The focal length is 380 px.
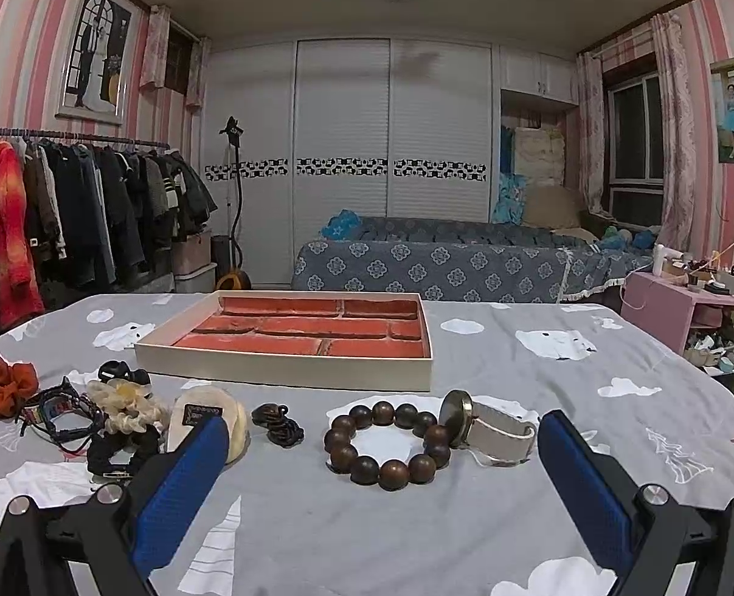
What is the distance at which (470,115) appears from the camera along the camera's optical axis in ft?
10.699

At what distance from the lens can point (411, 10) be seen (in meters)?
2.652

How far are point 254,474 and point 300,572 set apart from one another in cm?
9.1

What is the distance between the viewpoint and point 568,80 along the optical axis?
9.949 feet

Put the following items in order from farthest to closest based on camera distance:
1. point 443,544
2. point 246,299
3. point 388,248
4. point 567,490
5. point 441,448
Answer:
point 388,248 > point 246,299 > point 441,448 > point 443,544 > point 567,490

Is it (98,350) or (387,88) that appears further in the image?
(387,88)

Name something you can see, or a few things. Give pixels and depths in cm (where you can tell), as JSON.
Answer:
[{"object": "pink side table", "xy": [691, 307], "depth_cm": 115.0}, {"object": "orange scrunchie", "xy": [6, 386]}, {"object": "wooden bead bracelet", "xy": [390, 444]}, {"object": "black scrunchie", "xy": [122, 453], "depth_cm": 23.3}, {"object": "black label", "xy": [196, 414]}, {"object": "white-strap watch", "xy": [493, 429]}]

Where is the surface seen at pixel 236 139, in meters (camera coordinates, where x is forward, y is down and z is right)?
(2.909, -1.375, -1.134)

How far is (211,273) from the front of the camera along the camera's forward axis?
3190 millimetres

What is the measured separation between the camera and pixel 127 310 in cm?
57.6

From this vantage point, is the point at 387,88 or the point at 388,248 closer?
the point at 388,248

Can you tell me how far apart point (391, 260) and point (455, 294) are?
32.6 centimetres

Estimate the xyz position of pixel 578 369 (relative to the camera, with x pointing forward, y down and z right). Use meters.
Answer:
(0.366, 0.079, 0.235)

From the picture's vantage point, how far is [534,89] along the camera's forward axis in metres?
3.114

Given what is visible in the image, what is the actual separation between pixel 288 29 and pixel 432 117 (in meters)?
1.750

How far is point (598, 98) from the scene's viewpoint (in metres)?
2.635

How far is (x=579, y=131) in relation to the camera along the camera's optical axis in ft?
10.249

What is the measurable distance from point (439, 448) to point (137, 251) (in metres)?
2.067
